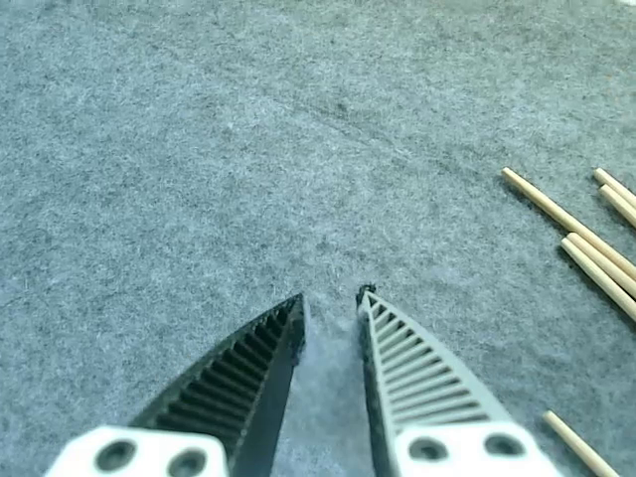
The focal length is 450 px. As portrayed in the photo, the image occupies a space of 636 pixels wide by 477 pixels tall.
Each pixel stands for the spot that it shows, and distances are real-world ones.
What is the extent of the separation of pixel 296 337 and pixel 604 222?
16.4 cm

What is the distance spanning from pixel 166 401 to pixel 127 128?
0.197m

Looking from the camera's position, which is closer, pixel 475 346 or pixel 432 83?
pixel 475 346

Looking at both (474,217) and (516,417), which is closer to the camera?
(516,417)

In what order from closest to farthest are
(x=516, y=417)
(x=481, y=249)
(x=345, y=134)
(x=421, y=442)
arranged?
1. (x=421, y=442)
2. (x=516, y=417)
3. (x=481, y=249)
4. (x=345, y=134)

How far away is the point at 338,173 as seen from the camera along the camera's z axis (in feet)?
0.744

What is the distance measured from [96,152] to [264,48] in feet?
0.366

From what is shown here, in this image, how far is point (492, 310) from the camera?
19.4 centimetres

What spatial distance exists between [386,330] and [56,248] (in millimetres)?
180

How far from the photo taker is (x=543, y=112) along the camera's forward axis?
0.772ft

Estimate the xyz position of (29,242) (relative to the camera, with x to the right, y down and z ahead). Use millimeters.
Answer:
(-140, 2, 219)

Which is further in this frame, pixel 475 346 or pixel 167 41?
pixel 167 41

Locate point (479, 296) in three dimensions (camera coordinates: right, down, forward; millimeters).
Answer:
(71, 25, 197)

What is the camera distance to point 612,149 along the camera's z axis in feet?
0.737

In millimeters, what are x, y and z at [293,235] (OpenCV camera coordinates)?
(-11, -2, 214)

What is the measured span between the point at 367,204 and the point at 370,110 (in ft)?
0.187

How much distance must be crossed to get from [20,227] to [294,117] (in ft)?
0.488

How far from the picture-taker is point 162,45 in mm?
270

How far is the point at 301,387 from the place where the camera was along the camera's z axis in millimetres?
185

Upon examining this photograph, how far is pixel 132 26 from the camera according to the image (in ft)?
0.913

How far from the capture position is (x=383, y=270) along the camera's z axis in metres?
0.204

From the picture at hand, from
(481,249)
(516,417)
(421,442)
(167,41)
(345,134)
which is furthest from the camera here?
(167,41)

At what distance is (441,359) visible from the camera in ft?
0.323
